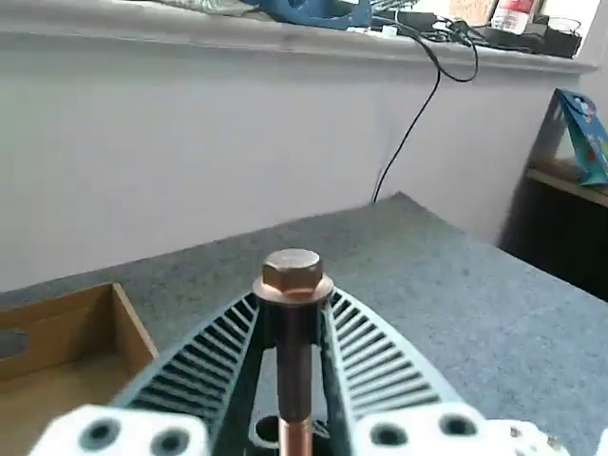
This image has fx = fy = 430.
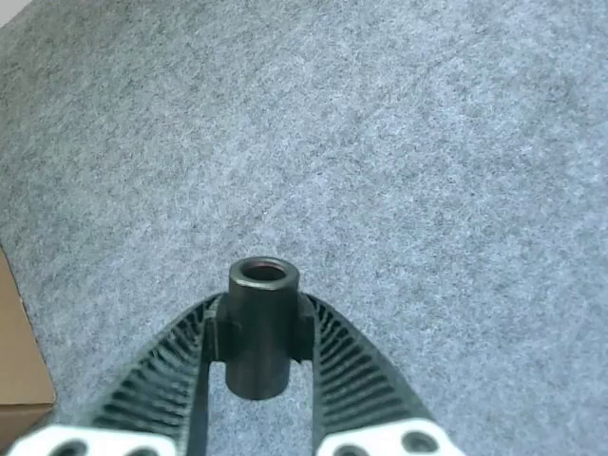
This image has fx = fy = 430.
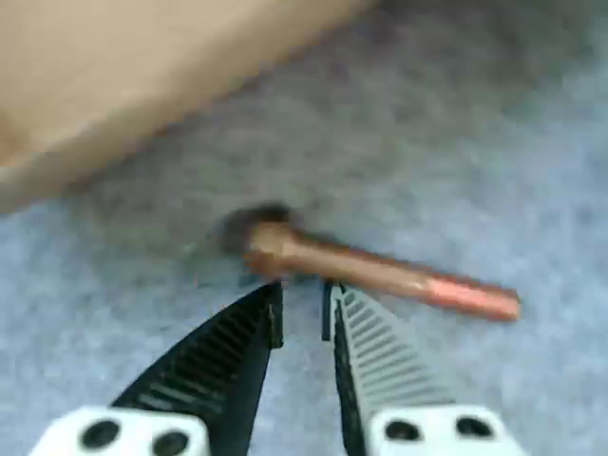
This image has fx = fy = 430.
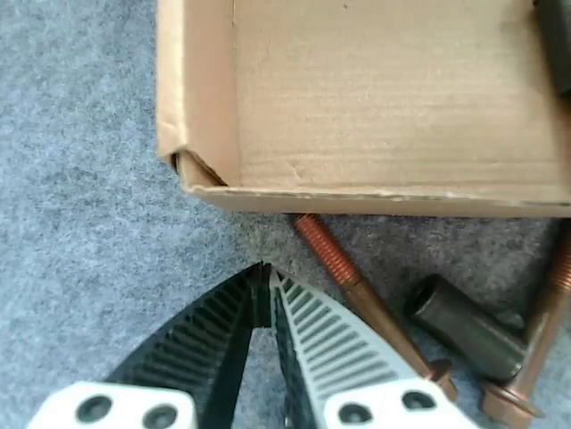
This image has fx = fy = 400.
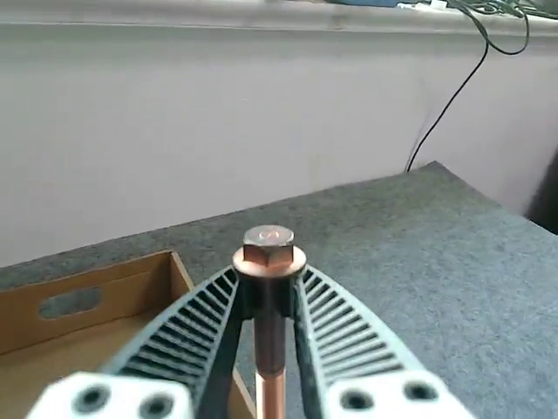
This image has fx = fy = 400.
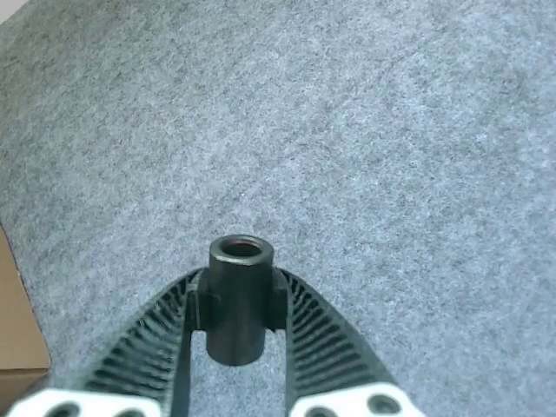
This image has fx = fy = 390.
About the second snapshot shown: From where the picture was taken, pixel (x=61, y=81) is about 28.8 centimetres away.
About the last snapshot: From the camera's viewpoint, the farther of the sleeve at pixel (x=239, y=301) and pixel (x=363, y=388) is the sleeve at pixel (x=239, y=301).
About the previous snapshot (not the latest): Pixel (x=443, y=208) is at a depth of 62.0 centimetres.
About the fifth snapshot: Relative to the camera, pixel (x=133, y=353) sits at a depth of 8.6 centimetres.
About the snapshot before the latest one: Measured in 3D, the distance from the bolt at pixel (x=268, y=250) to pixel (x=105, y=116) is 31.1 centimetres.
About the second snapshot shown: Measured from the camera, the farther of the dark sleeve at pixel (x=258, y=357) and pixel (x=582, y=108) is pixel (x=582, y=108).
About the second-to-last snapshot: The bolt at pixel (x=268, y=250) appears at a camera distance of 11.0 centimetres.
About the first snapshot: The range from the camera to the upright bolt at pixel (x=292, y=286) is 11.1 centimetres.
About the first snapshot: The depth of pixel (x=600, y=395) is 42.5 centimetres.
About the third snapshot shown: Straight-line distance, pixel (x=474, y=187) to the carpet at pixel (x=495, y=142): 1.1 centimetres.
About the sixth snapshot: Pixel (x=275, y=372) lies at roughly 17.3 centimetres from the camera.
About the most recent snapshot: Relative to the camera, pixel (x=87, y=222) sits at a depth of 23.7 centimetres.
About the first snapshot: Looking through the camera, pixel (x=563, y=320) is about 53.2 centimetres away.
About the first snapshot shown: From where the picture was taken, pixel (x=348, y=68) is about 55.6 centimetres away.
